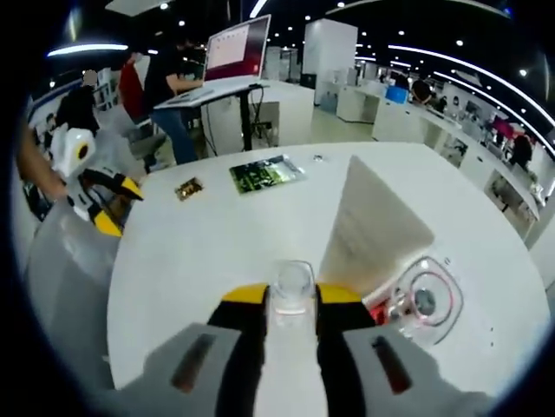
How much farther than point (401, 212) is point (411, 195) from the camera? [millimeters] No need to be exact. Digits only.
319

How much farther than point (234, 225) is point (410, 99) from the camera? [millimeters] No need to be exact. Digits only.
3106

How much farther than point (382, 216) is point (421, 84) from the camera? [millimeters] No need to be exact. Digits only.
2890

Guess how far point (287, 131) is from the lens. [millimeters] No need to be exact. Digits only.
1986

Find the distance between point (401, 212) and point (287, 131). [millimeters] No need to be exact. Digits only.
2099

